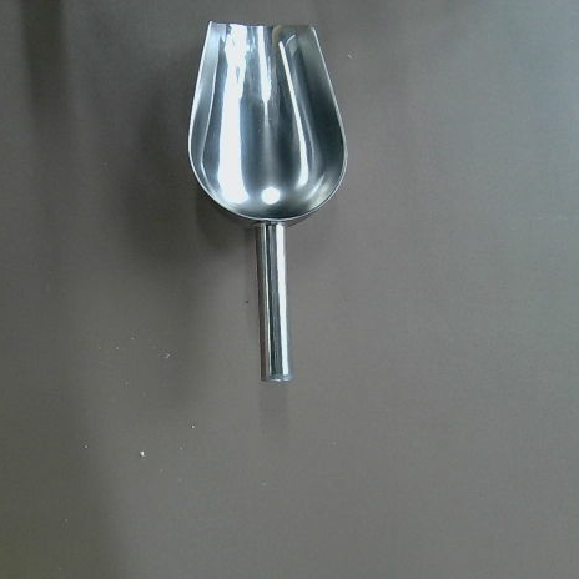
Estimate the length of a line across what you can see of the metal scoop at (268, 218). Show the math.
True size: about 23.0 cm
Opposite edges: (268, 26), (268, 379)
Apparent size = 379 - 26 = 353 px
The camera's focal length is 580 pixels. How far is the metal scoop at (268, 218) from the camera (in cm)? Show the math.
Distance = focal length * true size / apparent size = 580 * 23.0 / 353 = 37.8 cm
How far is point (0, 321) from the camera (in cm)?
37.0
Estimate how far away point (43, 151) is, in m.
0.38
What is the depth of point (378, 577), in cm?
38.5
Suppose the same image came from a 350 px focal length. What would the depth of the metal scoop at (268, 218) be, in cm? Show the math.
Distance = focal length * true size / apparent size = 350 * 23.0 / 353 = 22.8 cm
